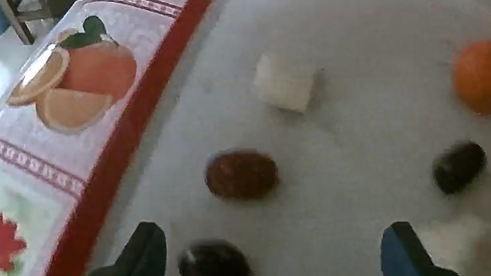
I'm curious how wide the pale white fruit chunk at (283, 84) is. 27 millimeters
